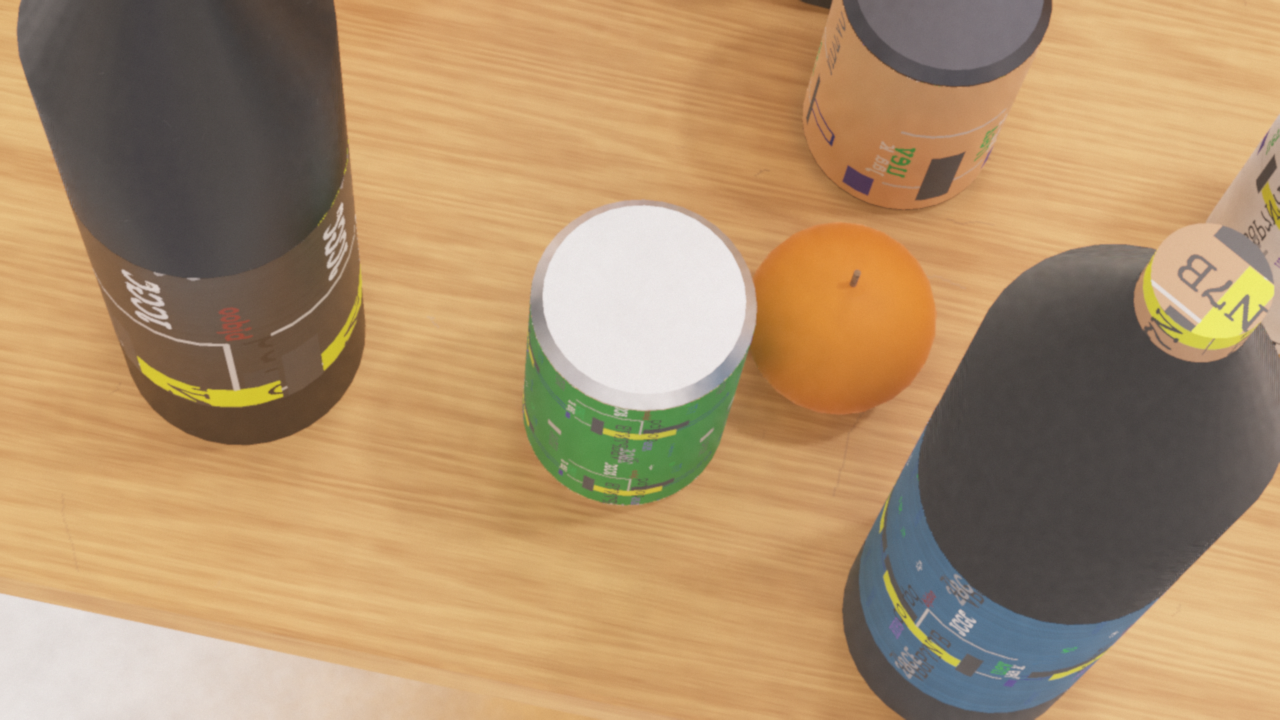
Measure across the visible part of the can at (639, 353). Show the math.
Physical size ≈ 7.1 cm
Opposite edges: (528, 322), (738, 382)
Apparent size = sqrt((738 - 528)^2 + (382 - 322)^2) = 218 px
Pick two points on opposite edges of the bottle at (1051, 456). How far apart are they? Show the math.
Physical size ≈ 8.8 cm
Opposite edges: (959, 364), (1177, 580)
Apparent size = sqrt((1177 - 959)^2 + (580 - 364)^2) = 307 px
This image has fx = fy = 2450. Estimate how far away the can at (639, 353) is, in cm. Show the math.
Distance from the camera = focal length * physical size / apparent size = 2450 * 7.1 / 218 = 79.8 cm
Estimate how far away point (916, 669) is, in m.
0.812
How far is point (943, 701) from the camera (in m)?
0.824
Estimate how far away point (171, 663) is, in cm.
170.5
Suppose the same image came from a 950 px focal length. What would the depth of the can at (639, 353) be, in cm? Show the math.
Distance from the camera = focal length * physical size / apparent size = 950 * 7.1 / 218 = 30.9 cm
